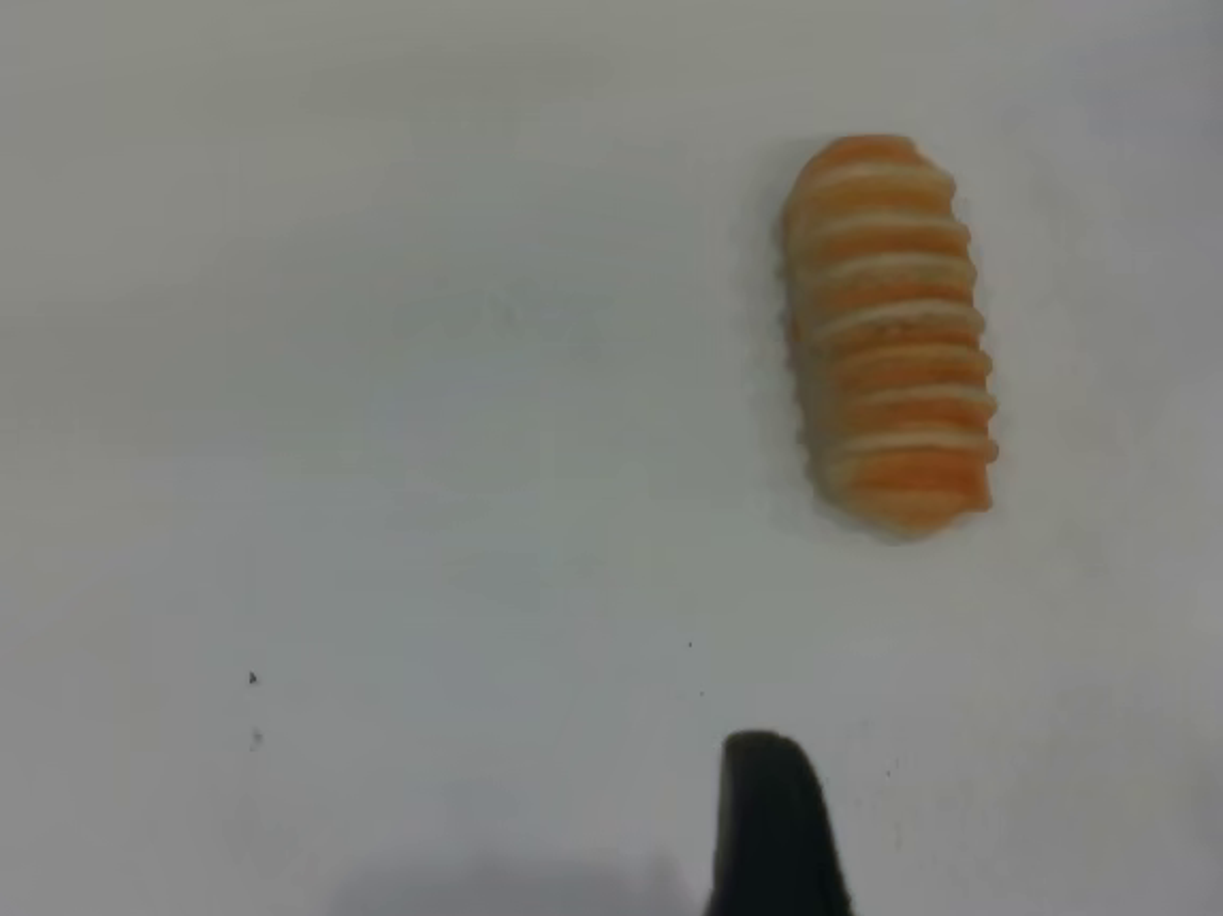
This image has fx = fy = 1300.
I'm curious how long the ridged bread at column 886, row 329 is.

15 centimeters

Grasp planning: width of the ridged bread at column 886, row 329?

7 centimeters

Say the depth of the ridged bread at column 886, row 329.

45 centimeters

